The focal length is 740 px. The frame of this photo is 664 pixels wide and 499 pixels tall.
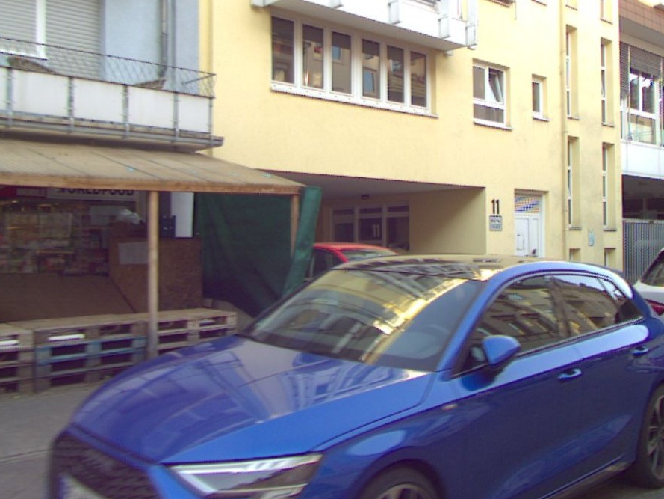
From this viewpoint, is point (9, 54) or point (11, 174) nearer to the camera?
point (11, 174)

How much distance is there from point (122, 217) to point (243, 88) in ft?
10.1

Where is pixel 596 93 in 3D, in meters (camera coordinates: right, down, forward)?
(7.10, -4.02, 20.10)

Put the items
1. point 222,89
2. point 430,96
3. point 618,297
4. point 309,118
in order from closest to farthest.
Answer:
point 618,297 < point 222,89 < point 309,118 < point 430,96

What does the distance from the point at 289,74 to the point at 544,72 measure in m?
8.22

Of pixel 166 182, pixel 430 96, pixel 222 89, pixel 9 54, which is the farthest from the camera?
pixel 430 96

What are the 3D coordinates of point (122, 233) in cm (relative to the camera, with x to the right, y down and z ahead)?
(-304, -22, 1064)

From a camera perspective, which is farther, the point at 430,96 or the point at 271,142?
the point at 430,96

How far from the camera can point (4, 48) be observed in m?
9.60

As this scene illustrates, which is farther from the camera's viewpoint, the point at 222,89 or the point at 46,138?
the point at 222,89

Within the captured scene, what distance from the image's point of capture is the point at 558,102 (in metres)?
18.8

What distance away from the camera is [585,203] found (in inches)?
775

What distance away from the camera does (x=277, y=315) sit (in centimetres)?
447

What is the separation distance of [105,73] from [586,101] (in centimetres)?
1373

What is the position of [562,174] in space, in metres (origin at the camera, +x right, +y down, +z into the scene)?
(5.83, -1.84, 18.95)

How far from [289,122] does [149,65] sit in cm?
279

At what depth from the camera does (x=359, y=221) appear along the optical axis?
22.6 m

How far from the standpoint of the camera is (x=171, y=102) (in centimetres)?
1117

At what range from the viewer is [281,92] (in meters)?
12.8

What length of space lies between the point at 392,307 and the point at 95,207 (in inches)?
277

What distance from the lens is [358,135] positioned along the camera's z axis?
14.1 metres

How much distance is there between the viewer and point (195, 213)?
10.9 metres

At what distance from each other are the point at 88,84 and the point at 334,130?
5.28m
